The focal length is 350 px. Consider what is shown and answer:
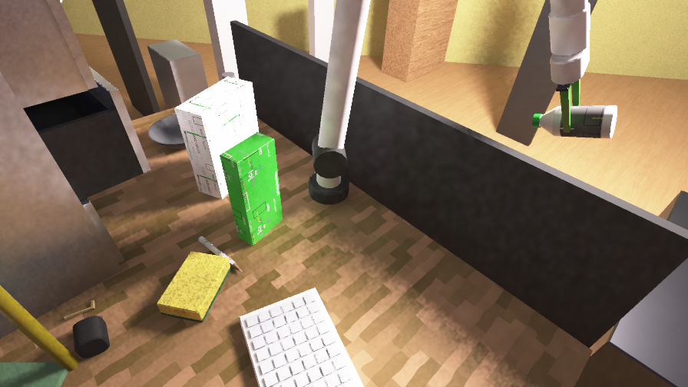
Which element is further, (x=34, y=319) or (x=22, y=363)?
(x=22, y=363)

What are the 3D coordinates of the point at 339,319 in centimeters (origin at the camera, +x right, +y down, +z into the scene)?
(-0.7, 20.4, 57.3)

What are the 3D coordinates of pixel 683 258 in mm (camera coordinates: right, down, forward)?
(455, 87, 476)

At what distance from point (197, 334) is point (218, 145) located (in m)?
0.35

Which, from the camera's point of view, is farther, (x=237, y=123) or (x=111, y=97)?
(x=237, y=123)

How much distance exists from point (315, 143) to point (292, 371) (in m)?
0.42

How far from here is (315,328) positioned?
21.37 inches

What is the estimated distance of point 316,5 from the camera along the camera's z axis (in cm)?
254.2

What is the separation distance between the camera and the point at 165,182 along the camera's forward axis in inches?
31.76

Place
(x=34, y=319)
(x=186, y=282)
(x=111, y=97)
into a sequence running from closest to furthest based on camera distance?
(x=34, y=319)
(x=111, y=97)
(x=186, y=282)

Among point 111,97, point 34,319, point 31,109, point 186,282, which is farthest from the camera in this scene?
point 31,109

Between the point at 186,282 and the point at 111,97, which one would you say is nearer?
the point at 111,97

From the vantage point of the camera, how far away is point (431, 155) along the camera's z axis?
0.72 meters

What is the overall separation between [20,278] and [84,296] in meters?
0.10

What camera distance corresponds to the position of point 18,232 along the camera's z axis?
0.48 metres

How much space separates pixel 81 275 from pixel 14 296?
0.268 feet

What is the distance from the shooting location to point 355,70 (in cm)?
60.5

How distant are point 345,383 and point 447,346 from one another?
6.71 inches

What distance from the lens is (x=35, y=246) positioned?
1.646 ft

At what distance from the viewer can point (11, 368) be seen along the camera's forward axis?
1.605 ft

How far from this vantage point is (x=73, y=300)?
579 millimetres

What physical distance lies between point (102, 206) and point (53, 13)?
0.45 m

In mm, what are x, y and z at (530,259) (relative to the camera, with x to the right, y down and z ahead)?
(344, 121, 653)
